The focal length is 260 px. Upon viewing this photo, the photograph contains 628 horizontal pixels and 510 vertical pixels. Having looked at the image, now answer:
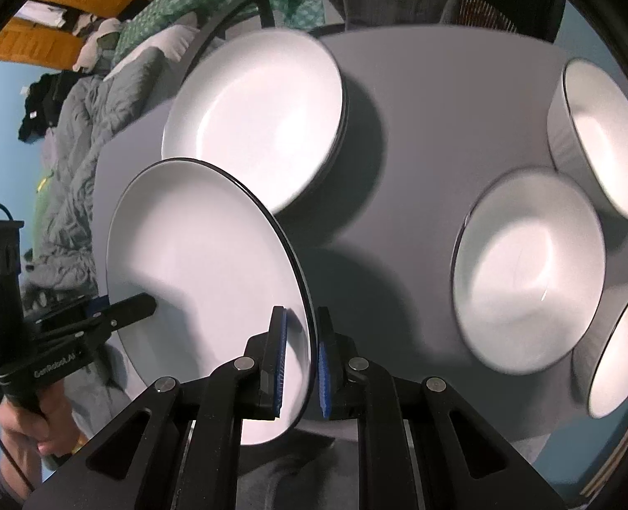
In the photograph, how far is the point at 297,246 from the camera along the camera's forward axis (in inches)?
7.56

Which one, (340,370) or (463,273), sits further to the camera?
(463,273)

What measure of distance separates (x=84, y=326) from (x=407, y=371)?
228 mm

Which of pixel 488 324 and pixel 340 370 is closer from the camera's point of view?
pixel 340 370

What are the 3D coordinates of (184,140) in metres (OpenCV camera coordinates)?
(-0.120, -0.108, 0.200)

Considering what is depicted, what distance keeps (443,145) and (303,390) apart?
6.70 inches

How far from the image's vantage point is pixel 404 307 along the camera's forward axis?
0.168m

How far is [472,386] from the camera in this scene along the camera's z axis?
151 mm

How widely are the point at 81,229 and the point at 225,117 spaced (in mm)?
919

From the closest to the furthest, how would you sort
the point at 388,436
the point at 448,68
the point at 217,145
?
1. the point at 388,436
2. the point at 448,68
3. the point at 217,145

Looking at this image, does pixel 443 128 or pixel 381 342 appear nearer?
pixel 443 128

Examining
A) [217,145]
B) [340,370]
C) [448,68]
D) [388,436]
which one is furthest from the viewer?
[217,145]

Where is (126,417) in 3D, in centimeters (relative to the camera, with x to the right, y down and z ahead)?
(-5.0, 4.5, 4.4)

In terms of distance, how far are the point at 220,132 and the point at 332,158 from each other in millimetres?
118

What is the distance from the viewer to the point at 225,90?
18.3 centimetres

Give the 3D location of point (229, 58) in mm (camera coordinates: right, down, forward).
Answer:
(-69, -169, 162)

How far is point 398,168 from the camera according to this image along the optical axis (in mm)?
160

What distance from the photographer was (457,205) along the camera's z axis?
14.9 centimetres

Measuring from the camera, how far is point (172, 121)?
0.612 ft

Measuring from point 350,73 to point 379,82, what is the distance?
26mm

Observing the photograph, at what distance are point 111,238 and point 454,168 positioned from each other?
242mm

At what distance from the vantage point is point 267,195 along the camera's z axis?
0.187 metres

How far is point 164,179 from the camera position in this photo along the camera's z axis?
123mm
